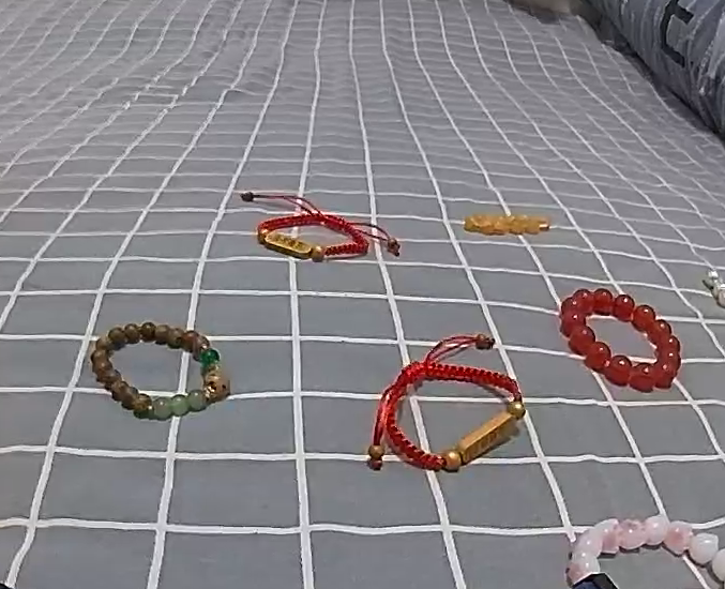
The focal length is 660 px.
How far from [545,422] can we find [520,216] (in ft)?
0.685

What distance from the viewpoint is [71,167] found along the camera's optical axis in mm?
490

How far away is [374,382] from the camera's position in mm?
287

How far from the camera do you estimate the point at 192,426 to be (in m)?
0.253

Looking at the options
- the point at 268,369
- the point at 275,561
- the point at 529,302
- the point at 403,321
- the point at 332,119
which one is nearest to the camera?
the point at 275,561

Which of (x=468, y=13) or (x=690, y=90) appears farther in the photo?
(x=468, y=13)

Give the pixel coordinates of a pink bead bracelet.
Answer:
[665, 579]

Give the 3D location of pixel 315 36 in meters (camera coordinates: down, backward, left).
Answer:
(-0.400, -0.961, 0.064)

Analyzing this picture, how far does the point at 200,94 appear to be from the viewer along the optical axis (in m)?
0.698

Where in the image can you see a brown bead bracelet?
(157,374)

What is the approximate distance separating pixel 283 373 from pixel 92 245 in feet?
0.543

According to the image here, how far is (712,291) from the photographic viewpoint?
0.405 metres

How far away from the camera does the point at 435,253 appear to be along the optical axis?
39.6 cm

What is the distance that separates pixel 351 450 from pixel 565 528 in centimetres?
8.8

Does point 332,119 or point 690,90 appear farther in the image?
point 690,90

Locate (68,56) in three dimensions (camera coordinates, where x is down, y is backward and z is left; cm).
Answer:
(-37.0, -86.2, 41.9)

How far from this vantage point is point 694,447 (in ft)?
0.902

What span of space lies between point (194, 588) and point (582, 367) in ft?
0.712

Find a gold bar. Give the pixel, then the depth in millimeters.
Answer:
(448, 420), 272 millimeters

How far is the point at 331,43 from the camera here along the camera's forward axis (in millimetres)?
944

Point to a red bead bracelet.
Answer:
(619, 341)
